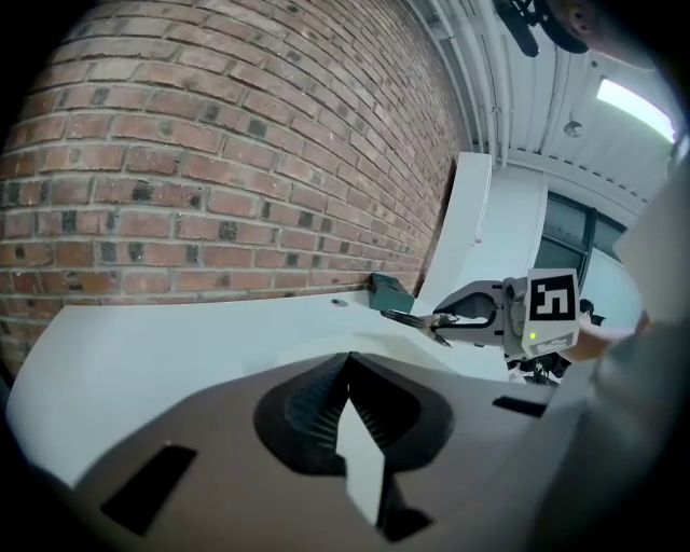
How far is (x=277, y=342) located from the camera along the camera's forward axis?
28.2cm

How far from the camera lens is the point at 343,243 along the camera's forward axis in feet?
1.874

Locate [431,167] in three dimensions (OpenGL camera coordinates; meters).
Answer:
(0.543, 0.698, -0.864)

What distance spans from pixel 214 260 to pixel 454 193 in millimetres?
1560

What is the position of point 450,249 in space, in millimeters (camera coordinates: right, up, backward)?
(819, 210, -1162)

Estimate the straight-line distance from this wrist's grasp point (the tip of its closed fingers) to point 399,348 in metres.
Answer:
0.301

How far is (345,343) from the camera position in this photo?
1.101ft

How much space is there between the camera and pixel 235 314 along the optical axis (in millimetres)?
317

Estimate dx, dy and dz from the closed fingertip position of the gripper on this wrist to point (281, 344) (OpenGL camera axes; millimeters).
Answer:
(-131, -76, -171)

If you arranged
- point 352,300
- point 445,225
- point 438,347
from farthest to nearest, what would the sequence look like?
1. point 445,225
2. point 352,300
3. point 438,347

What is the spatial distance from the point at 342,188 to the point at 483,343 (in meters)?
0.519

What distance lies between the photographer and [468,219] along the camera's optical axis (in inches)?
41.83

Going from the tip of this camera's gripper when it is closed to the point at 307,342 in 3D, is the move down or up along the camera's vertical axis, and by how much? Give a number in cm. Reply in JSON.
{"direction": "down", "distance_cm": 8.1}

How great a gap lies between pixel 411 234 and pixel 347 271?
552mm

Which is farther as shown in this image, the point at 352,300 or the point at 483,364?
the point at 352,300

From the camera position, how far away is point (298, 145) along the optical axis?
33.2 centimetres

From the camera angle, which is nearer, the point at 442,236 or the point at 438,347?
the point at 438,347

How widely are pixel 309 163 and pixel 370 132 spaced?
285 mm

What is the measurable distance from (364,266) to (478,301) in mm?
528

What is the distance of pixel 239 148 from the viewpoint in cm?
25.2

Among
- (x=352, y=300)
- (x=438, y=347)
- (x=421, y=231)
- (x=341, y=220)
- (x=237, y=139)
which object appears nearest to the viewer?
(x=237, y=139)

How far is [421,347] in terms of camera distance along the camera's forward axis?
1.253ft

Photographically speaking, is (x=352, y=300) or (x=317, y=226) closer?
(x=317, y=226)

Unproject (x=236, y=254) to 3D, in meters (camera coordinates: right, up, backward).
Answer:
(-0.259, 0.049, -0.338)

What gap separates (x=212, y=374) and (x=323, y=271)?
43.0 cm

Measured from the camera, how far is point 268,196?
0.341 m

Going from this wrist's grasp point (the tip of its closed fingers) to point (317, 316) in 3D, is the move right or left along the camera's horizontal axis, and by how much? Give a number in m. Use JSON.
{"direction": "left", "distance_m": 0.086}
